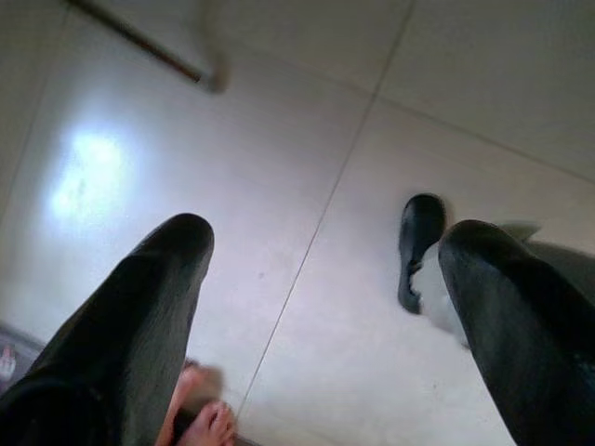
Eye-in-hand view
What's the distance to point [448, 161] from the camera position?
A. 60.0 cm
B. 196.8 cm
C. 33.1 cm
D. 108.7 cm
A
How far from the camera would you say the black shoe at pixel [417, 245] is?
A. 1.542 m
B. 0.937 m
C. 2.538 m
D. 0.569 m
D
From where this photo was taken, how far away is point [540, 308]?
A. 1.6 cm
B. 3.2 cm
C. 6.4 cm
C
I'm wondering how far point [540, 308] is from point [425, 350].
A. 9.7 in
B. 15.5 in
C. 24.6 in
C
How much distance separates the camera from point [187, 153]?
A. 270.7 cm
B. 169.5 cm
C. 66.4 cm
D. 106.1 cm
C
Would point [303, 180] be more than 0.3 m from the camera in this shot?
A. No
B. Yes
B
